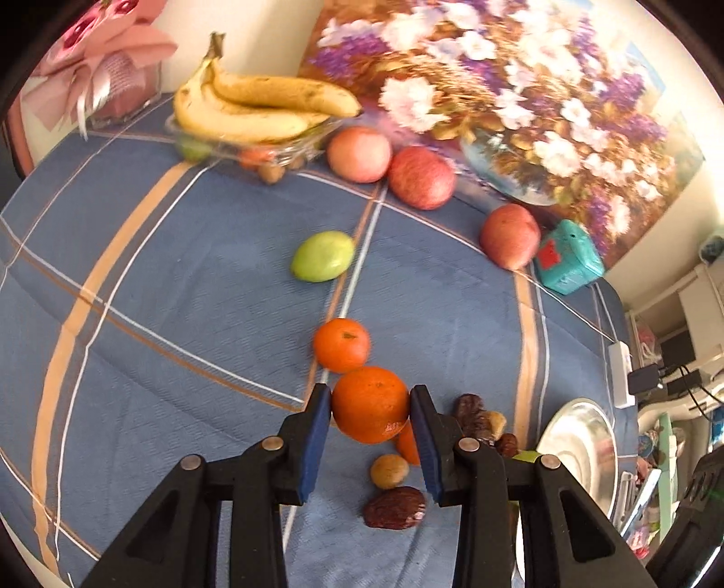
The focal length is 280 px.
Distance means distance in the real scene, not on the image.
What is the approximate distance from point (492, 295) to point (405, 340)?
128 mm

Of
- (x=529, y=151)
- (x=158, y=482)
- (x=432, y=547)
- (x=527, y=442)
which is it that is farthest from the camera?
(x=529, y=151)

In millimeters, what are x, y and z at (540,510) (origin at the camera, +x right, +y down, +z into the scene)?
(45, 50, 48)

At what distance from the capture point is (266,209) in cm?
24.5

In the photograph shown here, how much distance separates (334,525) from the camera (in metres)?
0.159

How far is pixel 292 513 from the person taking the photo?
0.154 m

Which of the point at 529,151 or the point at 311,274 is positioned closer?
the point at 311,274

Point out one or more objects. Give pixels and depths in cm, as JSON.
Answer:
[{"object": "dates", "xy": [395, 508], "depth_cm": 15.5}]

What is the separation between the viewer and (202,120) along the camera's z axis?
0.192m

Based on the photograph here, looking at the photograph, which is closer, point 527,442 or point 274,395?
point 274,395

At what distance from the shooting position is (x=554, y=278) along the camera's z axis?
32.7 cm

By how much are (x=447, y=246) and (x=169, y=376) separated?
0.299 m

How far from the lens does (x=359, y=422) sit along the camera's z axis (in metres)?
0.108

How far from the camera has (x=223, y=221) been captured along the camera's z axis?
0.225 metres

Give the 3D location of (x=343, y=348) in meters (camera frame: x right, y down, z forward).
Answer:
(-0.015, 0.021, 0.187)

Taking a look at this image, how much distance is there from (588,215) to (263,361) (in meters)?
0.475

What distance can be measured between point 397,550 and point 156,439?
20.0 centimetres

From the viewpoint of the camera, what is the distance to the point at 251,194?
247 mm
